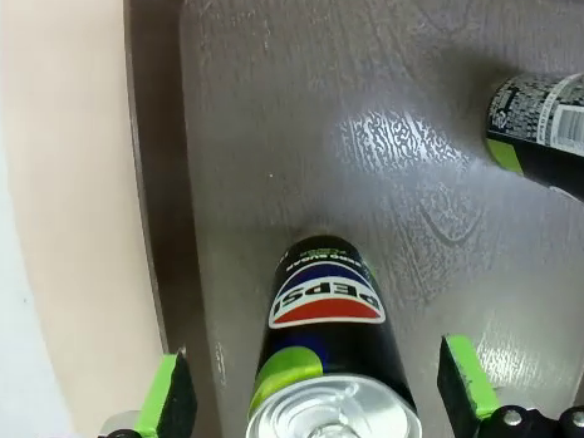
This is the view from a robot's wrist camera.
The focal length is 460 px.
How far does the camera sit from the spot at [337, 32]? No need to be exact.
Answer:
20 cm
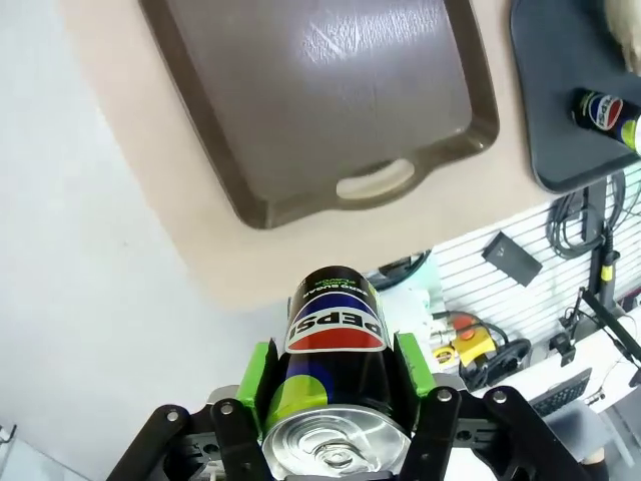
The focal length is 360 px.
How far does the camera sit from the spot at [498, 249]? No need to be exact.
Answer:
62 cm
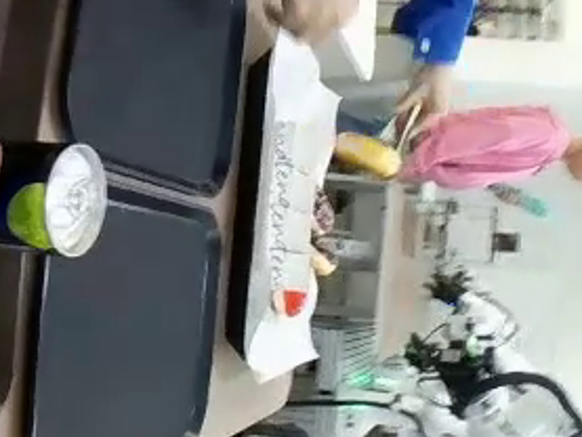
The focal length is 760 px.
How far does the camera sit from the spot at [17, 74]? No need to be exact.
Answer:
45 cm
